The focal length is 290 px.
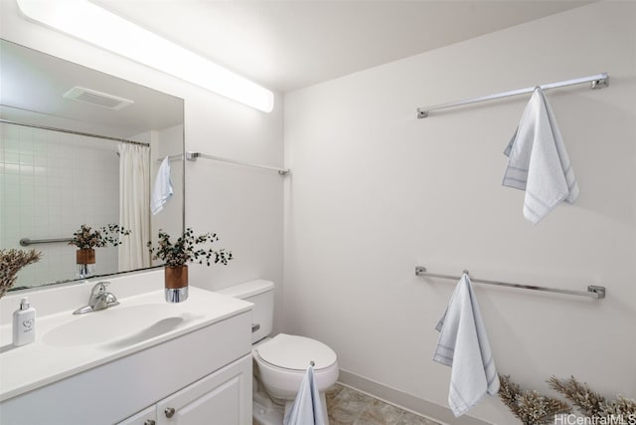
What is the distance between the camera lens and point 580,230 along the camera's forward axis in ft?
4.40

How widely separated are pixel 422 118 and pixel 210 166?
4.33 feet

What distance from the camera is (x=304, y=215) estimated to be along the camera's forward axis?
220 cm

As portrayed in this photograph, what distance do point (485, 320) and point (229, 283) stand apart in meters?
1.52

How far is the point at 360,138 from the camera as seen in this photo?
6.34 feet

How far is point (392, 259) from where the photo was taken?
1.83 m

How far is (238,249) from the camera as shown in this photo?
194 cm

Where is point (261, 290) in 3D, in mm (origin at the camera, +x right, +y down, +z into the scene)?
(-370, 511, 1894)

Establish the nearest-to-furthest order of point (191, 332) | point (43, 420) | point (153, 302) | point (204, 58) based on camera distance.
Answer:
point (43, 420) < point (191, 332) < point (153, 302) < point (204, 58)

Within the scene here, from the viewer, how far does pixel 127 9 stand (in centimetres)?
129

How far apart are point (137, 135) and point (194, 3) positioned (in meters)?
0.67

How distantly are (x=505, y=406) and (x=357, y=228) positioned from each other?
1.24 metres

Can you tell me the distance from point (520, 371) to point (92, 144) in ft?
7.71

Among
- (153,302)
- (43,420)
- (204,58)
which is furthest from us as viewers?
(204,58)

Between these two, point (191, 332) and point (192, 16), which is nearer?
point (191, 332)

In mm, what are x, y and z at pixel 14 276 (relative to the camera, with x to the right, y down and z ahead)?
(-924, 194, 874)

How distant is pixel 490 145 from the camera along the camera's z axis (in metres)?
1.52

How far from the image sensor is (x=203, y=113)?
1.73 metres

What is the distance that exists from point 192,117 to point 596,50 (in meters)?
2.04

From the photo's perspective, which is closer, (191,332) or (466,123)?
(191,332)

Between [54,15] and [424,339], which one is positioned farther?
[424,339]

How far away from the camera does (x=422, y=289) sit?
67.8 inches

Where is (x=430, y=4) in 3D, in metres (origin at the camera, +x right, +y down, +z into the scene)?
(0.51, -0.94, 1.31)
